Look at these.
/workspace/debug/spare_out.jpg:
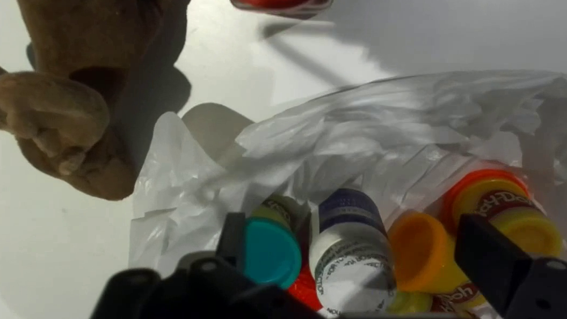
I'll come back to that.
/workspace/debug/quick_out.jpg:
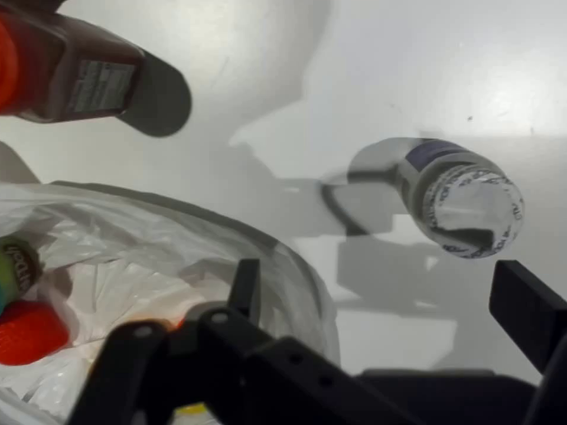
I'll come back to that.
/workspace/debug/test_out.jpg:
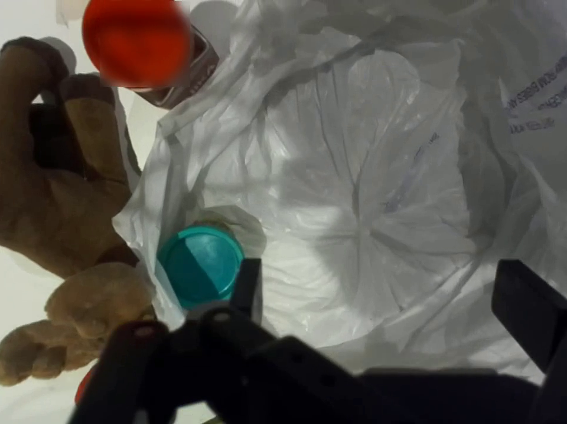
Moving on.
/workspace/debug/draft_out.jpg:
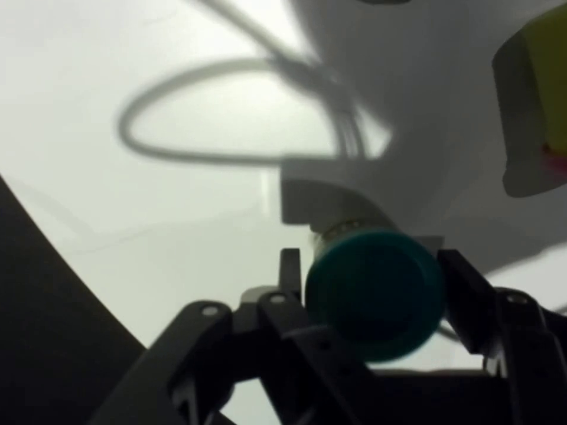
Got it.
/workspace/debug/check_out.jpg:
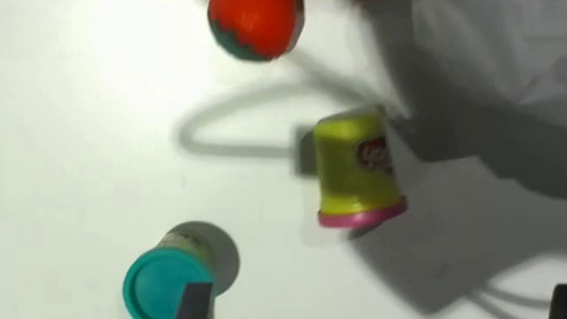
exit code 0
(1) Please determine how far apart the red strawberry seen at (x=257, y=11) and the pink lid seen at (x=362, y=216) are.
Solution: 118 mm
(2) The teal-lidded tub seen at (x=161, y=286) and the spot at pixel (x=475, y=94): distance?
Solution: 202 mm
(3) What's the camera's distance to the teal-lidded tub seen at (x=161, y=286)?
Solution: 334 mm
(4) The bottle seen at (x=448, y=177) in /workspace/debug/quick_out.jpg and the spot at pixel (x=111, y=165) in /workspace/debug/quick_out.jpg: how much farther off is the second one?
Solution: 102 mm
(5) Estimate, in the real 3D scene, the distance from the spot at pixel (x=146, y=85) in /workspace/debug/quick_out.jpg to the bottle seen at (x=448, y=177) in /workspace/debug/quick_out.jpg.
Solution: 189 mm
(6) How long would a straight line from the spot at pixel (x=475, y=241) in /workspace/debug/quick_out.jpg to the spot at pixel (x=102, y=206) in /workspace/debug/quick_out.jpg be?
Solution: 193 mm
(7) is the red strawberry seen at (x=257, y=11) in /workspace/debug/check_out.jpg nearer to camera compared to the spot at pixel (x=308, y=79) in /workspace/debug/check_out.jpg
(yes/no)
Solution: yes
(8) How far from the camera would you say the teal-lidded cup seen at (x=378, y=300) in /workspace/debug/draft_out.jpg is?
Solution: 166 mm
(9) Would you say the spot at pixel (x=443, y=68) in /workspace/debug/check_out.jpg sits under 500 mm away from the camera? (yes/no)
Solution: yes
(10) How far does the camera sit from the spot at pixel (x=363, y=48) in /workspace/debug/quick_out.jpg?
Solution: 249 mm
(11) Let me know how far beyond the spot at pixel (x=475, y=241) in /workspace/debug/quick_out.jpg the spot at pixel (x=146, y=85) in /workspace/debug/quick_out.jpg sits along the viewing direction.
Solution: 83 mm
